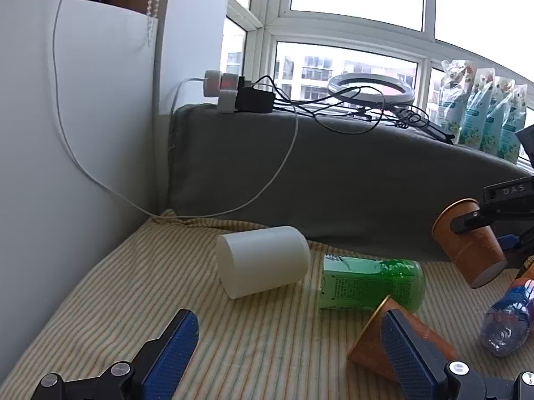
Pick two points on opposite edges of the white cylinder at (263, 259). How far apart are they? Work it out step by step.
True size: about 6.8 cm
Opposite edges: (257, 229), (269, 289)
Size in the image = sqrt((269 - 257)^2 + (289 - 229)^2) = 61 px
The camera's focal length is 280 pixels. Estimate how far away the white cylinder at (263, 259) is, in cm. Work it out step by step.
Depth = focal length * true size / size in the image = 280 * 6.8 / 61 = 31.2 cm
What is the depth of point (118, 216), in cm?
40.3
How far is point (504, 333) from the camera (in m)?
0.224
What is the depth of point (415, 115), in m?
0.485
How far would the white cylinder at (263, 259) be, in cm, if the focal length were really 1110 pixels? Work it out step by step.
Depth = focal length * true size / size in the image = 1110 * 6.8 / 61 = 123.7 cm
